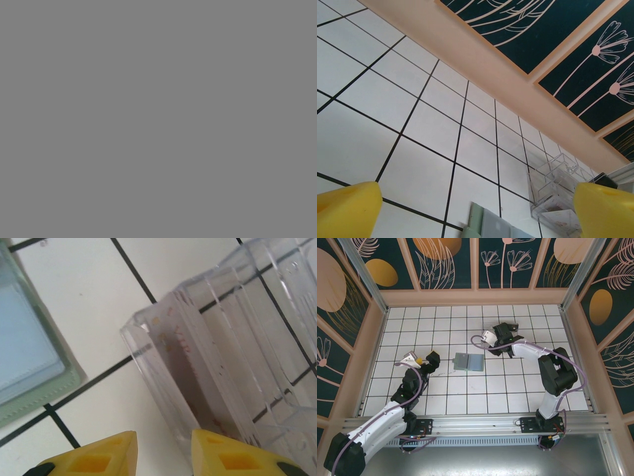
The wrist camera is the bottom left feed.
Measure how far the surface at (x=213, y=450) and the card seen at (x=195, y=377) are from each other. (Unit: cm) 5.0 cm.
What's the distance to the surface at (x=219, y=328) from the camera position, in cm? 17.3 cm.
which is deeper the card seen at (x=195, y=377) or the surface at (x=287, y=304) The surface at (x=287, y=304).
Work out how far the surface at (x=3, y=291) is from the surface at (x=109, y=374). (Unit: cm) 8.0 cm.
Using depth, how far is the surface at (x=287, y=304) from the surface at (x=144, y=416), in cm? 16.4 cm.
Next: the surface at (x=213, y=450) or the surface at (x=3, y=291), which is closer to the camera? The surface at (x=213, y=450).
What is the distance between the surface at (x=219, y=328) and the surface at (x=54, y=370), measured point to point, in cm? 12.4 cm.
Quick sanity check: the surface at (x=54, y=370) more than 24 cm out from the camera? No.
